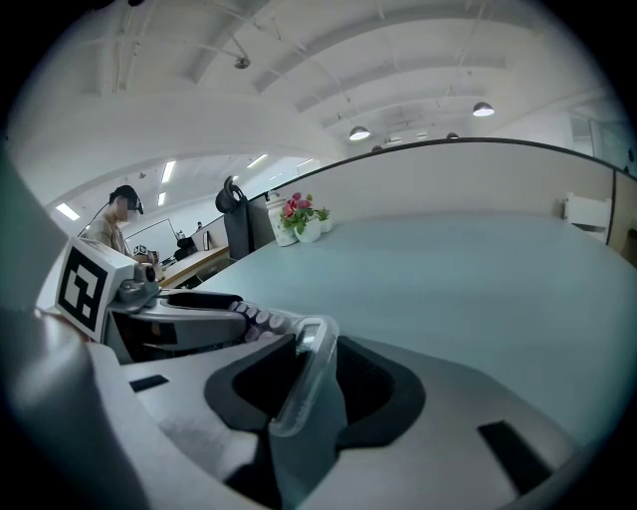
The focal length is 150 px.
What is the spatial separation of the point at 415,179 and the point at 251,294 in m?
0.596

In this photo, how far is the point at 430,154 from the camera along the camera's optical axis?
0.365 metres

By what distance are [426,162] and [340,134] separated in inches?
224.87

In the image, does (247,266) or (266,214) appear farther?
(266,214)

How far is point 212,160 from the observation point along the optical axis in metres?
3.645

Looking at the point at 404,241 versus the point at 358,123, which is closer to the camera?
the point at 404,241

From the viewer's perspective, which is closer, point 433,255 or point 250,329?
point 250,329

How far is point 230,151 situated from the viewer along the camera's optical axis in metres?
2.041

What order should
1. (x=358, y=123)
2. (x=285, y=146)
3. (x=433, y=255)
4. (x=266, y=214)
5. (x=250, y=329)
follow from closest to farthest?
(x=250, y=329)
(x=433, y=255)
(x=266, y=214)
(x=285, y=146)
(x=358, y=123)

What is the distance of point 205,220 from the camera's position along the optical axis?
5.096m

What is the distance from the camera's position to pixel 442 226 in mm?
323

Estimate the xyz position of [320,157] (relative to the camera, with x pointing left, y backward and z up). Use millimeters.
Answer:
(-70, -4083, 3101)

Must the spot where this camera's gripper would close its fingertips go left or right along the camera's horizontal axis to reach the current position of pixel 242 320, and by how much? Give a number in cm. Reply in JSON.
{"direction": "left", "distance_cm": 6.3}

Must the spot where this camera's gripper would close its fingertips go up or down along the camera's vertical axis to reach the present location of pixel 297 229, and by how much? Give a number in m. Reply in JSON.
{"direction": "up", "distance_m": 0.142}

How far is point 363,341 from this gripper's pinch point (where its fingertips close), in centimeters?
6.9

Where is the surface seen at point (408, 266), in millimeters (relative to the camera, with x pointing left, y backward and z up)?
(-151, -231, -12)

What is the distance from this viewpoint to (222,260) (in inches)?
40.10

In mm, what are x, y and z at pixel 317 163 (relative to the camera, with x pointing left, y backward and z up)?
(53, -4282, 3018)

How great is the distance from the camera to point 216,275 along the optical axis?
472 mm

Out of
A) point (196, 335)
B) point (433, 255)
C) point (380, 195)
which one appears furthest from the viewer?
point (380, 195)

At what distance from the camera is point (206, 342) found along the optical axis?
10.0cm

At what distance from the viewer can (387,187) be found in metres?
0.484

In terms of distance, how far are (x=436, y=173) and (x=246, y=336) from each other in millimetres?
632

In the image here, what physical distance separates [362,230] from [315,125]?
500.5 centimetres

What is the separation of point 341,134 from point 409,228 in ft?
19.312

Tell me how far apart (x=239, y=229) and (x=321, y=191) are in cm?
52.0

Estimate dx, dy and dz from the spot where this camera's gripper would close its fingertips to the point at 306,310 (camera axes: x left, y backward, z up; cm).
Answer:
(1.1, -10.2, -2.0)
